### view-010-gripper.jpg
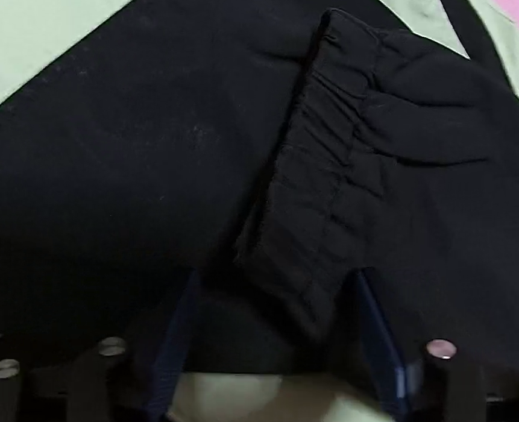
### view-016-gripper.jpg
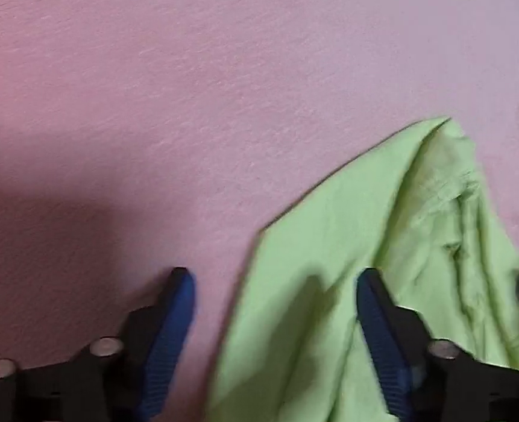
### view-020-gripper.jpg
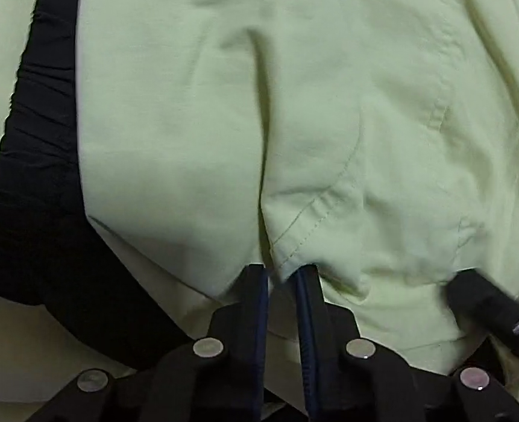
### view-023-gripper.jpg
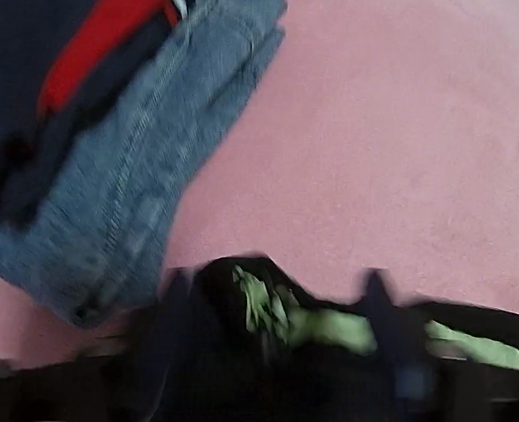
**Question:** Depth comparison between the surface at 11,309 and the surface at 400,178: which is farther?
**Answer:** surface at 400,178

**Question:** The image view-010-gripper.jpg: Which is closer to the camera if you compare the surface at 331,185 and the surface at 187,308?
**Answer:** surface at 187,308

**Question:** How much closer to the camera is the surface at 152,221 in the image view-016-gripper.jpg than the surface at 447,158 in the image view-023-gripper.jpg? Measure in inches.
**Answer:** 5.0

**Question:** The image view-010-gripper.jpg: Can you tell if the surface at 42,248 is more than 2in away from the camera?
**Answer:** yes

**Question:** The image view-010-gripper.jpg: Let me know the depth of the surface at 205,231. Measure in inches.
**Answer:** 4.6

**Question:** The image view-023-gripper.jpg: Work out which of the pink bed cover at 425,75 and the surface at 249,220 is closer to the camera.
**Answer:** surface at 249,220

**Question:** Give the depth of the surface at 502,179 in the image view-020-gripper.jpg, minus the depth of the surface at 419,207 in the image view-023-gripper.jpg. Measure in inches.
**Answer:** -3.1

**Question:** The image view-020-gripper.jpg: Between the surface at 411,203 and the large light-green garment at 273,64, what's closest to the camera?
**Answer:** large light-green garment at 273,64

